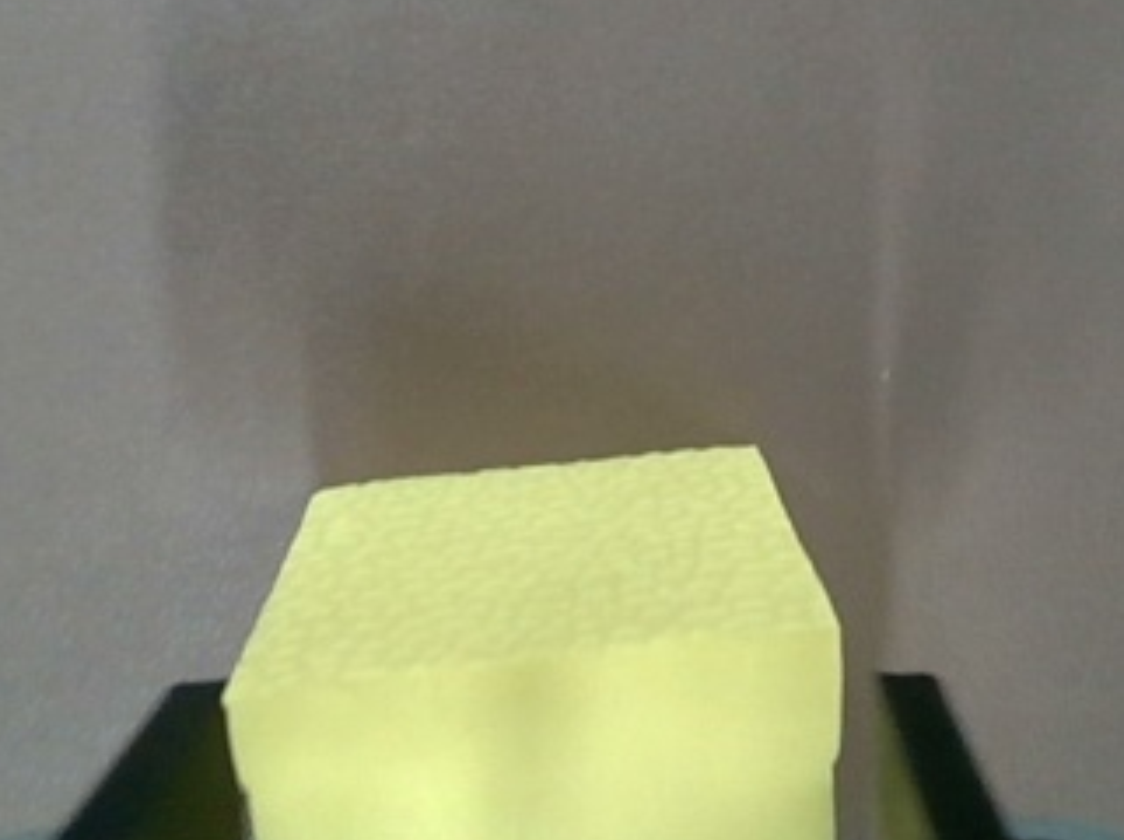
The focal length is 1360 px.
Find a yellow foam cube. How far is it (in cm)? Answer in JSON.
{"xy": [533, 698], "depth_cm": 12.4}
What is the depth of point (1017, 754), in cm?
19.8
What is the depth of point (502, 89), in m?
0.178
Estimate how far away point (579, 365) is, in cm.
18.4
